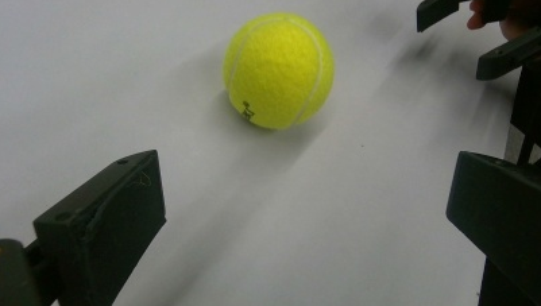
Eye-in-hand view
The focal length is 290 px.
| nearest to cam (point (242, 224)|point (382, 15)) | point (242, 224) |
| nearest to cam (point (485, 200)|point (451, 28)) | point (485, 200) |
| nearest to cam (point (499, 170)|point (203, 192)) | point (499, 170) |
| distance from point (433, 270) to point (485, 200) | 130 mm |
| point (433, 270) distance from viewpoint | 181 mm |
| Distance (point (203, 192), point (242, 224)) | 28 mm |
